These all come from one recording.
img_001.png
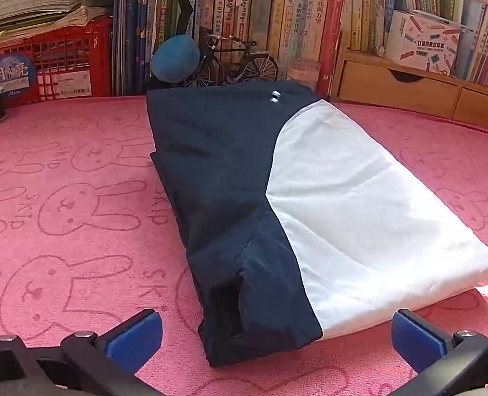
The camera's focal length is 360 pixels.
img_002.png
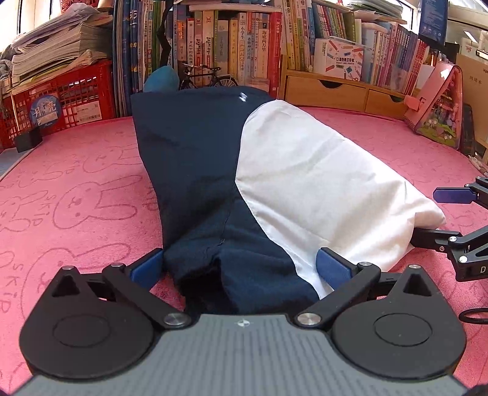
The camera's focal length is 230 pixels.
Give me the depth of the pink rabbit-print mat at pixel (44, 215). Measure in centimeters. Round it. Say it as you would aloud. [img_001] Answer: Twenty-eight centimetres.
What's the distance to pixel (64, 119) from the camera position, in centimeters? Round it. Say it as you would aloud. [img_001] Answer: Forty-six centimetres.
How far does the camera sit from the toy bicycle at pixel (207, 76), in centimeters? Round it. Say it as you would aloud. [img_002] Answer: Forty-four centimetres.
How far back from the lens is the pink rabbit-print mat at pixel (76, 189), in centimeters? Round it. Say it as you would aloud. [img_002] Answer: Twenty-one centimetres.
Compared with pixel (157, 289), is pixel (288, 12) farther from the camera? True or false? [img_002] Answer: True.
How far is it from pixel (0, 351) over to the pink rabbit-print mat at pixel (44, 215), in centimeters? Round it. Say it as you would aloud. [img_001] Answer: Twenty-four centimetres.
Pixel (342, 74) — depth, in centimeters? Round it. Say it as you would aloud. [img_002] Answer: Forty-six centimetres.
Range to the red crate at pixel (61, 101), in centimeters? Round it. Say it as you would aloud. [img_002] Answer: Thirty-three centimetres.
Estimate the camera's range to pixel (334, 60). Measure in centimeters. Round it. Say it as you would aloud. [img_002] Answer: Forty-three centimetres.
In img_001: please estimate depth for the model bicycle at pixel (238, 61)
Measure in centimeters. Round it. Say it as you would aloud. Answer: Fifty-five centimetres.
